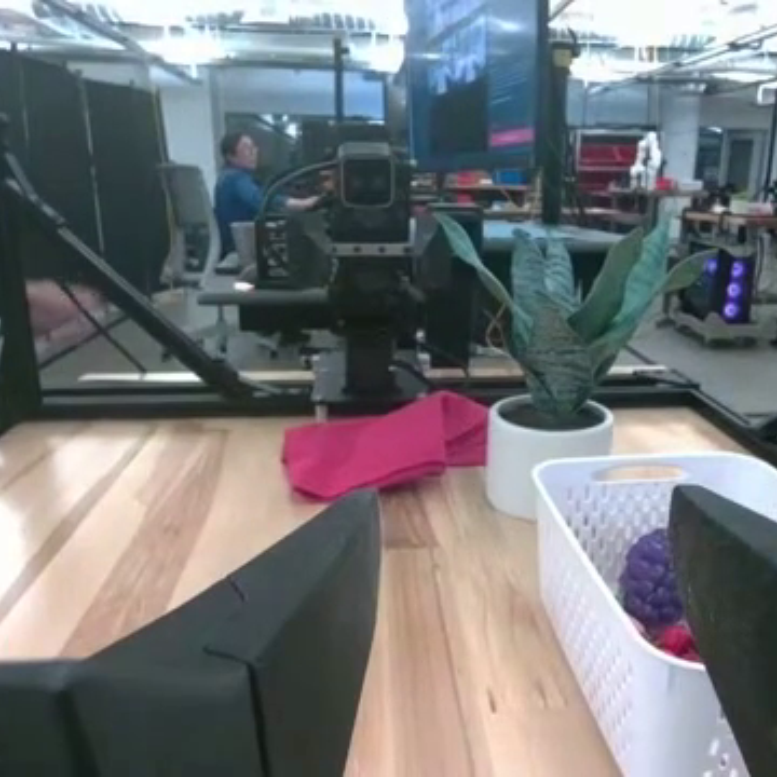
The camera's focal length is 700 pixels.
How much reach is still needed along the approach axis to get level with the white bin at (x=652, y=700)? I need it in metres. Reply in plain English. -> Depth-wise, along the approach, the white bin at (x=652, y=700) lies in front of the fingers by 0.111m.
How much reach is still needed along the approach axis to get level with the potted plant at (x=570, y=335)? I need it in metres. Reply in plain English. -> Depth-wise, along the approach, the potted plant at (x=570, y=335) lies in front of the fingers by 0.379m.
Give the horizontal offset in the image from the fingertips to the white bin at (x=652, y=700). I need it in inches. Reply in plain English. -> The side offset from the fingertips to the white bin at (x=652, y=700) works out to 2.5in to the right.
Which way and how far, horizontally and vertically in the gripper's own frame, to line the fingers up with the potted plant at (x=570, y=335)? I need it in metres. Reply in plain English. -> The in-plane displacement from the gripper axis to the potted plant at (x=570, y=335) amounts to 0.066m to the right and 0.080m down.
